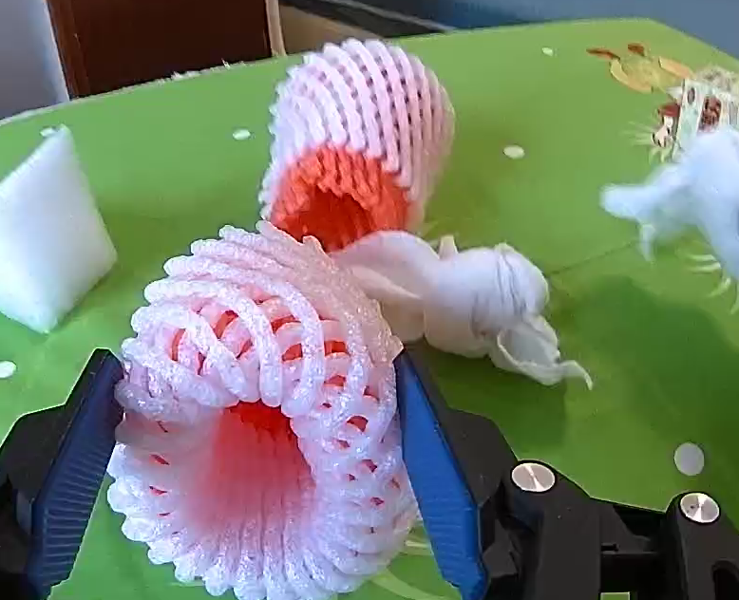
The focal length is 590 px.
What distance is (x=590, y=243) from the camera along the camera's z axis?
0.837 feet

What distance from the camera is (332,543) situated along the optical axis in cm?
11.7

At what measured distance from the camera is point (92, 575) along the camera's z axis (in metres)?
0.143

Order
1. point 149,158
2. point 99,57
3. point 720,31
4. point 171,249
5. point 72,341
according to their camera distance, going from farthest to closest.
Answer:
point 720,31
point 99,57
point 149,158
point 171,249
point 72,341

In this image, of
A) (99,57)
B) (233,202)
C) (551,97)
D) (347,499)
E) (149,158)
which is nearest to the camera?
(347,499)

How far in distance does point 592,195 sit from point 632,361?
0.368ft

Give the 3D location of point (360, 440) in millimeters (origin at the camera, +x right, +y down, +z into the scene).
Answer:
(-1, 26, 108)

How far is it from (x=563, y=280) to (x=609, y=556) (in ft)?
0.579

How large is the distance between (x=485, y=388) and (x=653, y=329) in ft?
0.254

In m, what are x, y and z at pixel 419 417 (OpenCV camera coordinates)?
(0.009, 0.021, 0.102)

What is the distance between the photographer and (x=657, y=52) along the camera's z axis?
0.461 meters

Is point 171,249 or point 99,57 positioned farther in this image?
point 99,57

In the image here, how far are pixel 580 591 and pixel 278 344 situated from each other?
6.7 cm

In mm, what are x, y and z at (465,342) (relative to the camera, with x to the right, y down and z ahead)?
(31, 14, 187)

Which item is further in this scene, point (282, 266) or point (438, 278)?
point (438, 278)

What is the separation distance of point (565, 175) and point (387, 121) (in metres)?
0.136

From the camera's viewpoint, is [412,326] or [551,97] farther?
[551,97]

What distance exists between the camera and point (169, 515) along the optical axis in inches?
4.64

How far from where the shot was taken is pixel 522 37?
19.01 inches

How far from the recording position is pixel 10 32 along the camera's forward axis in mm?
1102

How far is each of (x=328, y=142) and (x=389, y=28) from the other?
4.494ft

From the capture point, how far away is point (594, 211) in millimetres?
275

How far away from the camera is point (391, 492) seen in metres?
0.113
